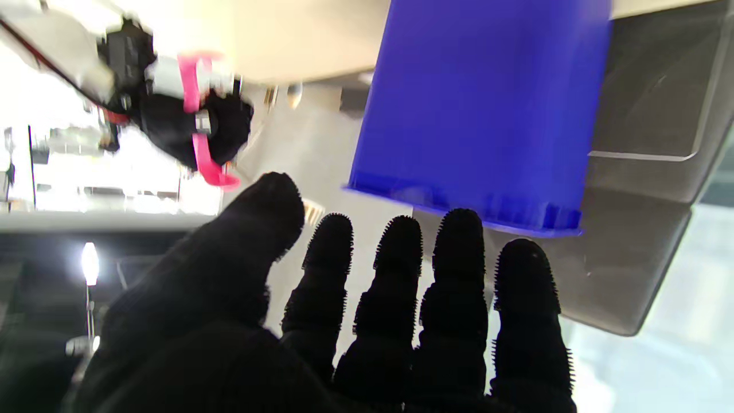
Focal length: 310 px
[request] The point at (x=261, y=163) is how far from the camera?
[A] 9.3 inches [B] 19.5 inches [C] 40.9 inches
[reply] C
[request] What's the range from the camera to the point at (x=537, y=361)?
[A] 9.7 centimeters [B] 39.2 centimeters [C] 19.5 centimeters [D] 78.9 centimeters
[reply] A
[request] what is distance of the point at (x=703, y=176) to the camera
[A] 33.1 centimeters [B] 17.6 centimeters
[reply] A
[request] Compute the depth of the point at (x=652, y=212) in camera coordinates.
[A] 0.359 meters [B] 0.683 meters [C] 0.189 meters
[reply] A
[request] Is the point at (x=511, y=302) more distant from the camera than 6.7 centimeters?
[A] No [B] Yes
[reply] B
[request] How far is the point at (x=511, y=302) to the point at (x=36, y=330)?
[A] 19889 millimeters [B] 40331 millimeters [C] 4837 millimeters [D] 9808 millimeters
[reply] C
